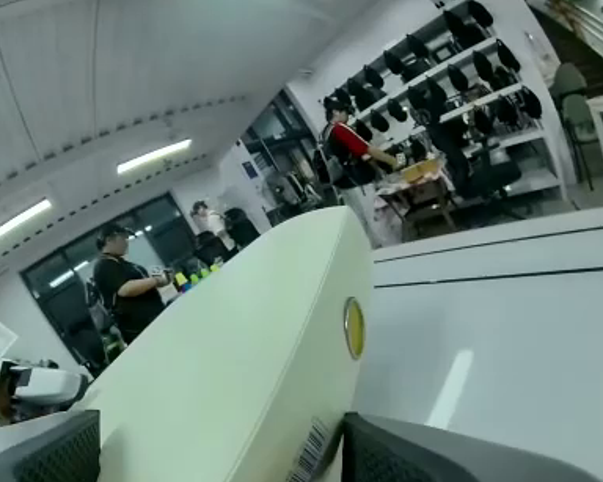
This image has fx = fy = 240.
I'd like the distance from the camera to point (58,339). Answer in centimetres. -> approx. 253.0 cm
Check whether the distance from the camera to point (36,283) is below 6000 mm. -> yep
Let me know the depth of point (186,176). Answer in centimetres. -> approx. 488.2 cm
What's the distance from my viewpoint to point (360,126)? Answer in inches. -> approx. 109.7 in
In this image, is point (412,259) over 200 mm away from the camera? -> yep
